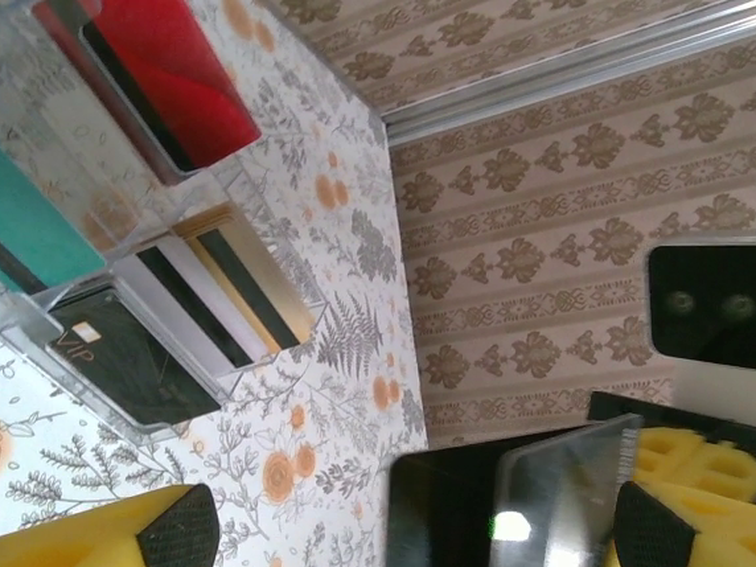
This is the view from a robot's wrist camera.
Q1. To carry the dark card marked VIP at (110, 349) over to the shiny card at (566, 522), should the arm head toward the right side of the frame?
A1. yes

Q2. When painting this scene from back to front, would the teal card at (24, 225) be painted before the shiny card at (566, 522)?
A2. yes

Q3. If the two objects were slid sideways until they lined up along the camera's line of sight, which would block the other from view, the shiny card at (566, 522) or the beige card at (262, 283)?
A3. the shiny card

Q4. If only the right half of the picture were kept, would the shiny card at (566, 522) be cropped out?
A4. no

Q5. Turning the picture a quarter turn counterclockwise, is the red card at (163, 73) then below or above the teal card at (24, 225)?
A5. above

